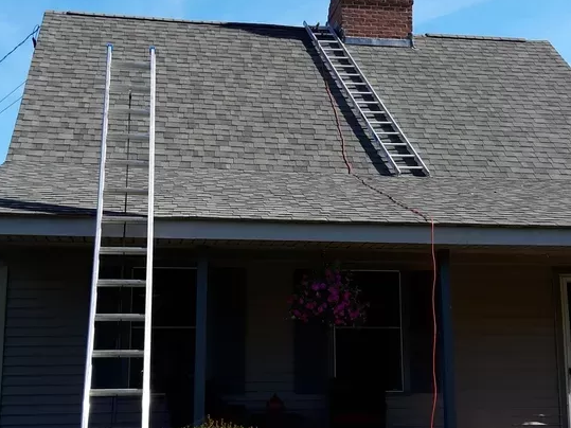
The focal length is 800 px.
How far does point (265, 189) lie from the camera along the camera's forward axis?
7540 mm

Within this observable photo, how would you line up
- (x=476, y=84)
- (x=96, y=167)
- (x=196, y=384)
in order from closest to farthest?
(x=196, y=384), (x=96, y=167), (x=476, y=84)

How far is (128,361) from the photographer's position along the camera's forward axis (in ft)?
26.5

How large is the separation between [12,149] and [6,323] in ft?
5.93

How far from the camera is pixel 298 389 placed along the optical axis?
829 centimetres

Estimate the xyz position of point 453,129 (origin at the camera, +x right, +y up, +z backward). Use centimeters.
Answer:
(208, 104, -990)

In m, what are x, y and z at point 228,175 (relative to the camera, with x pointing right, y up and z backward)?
(-0.58, 0.39, -8.12)

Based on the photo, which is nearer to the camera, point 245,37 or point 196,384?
point 196,384

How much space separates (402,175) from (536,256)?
1.75 metres

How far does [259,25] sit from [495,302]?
18.7ft

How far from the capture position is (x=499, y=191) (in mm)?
8086

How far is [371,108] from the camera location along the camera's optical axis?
1022 centimetres

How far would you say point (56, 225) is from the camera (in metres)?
6.25

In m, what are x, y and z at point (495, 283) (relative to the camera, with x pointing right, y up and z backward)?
(2.30, -0.76, -8.80)

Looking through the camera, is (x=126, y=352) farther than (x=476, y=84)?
No

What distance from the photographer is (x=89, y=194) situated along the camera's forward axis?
274 inches

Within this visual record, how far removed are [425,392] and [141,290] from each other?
3177mm

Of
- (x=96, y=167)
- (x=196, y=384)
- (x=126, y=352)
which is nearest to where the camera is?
(x=126, y=352)

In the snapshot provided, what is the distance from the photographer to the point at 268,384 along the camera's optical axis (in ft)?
27.3

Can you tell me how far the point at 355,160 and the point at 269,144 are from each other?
991 mm

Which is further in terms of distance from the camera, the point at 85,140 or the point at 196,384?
the point at 85,140

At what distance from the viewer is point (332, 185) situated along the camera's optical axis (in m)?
7.93

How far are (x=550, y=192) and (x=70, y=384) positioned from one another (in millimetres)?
5215
